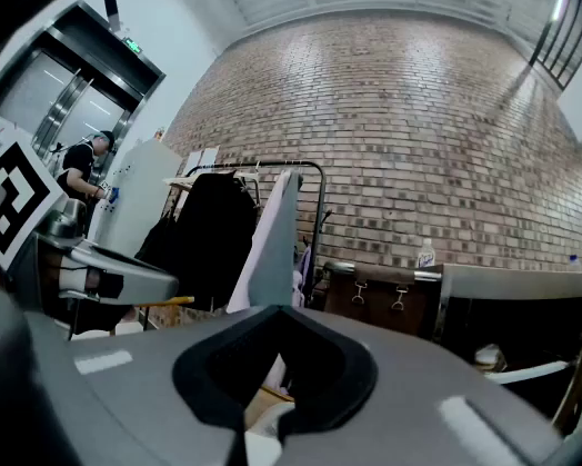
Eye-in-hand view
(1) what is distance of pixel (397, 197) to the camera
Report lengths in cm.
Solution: 82.5 centimetres
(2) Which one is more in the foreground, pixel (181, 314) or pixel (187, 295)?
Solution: pixel (187, 295)
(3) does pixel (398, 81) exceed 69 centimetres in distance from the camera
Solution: yes
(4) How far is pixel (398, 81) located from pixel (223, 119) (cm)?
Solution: 172.8 centimetres
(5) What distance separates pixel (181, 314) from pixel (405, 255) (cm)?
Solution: 156.0 centimetres
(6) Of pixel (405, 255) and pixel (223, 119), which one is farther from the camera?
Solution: pixel (223, 119)
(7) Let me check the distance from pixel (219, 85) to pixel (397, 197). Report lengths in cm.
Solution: 276.6 centimetres
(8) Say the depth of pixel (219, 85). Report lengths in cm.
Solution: 182.1 centimetres
